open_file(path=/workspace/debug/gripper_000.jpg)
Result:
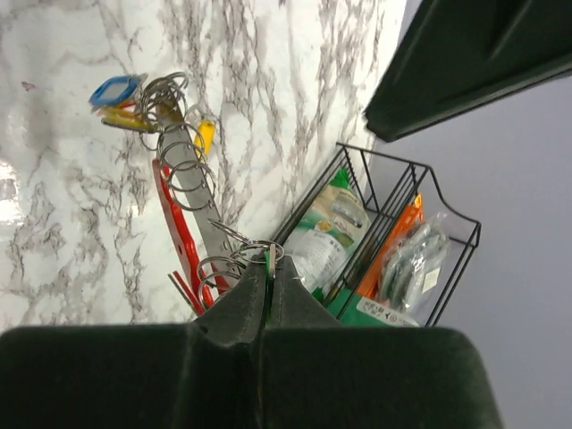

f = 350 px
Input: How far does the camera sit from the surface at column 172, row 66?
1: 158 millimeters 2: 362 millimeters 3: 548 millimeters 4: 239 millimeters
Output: 2
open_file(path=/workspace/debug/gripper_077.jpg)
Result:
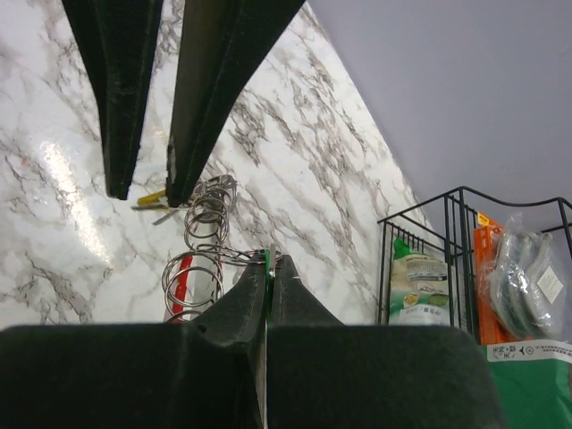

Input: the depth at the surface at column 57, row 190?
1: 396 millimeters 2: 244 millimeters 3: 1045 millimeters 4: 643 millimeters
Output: 1
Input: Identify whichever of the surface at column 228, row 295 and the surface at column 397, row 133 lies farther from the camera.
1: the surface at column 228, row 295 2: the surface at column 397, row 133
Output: 2
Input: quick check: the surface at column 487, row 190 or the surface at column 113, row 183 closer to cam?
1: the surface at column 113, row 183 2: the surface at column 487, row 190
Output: 1
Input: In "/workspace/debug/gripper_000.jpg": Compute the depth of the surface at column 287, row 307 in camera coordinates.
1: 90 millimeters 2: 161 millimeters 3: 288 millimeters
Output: 1
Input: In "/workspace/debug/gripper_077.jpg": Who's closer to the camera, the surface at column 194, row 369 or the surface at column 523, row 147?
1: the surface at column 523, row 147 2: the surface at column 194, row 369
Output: 2
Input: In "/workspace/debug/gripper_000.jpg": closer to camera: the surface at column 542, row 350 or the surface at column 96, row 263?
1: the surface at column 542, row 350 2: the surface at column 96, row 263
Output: 2
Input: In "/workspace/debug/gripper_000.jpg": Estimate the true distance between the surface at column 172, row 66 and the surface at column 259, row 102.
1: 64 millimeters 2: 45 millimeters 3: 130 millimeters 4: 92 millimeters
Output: 3
